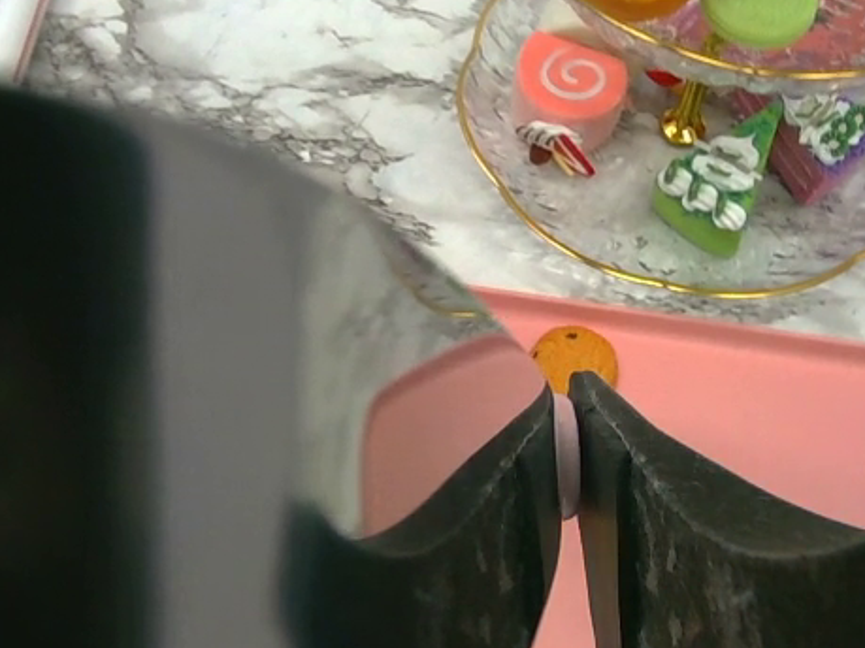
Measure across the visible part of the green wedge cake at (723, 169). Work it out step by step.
Real size ≈ 3.7 cm
Edges: (683, 156), (760, 182)
Size in pixels = sqrt((760 - 683)^2 + (182 - 156)^2) = 81 px
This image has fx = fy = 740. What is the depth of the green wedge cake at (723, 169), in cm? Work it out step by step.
Depth = focal length * real size / size in pixels = 740 * 3.7 / 81 = 33.8 cm
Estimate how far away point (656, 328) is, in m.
0.344
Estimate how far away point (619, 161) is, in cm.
39.3
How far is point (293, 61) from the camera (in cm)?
43.4
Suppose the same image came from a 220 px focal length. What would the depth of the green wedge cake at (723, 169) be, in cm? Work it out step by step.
Depth = focal length * real size / size in pixels = 220 * 3.7 / 81 = 10.0 cm
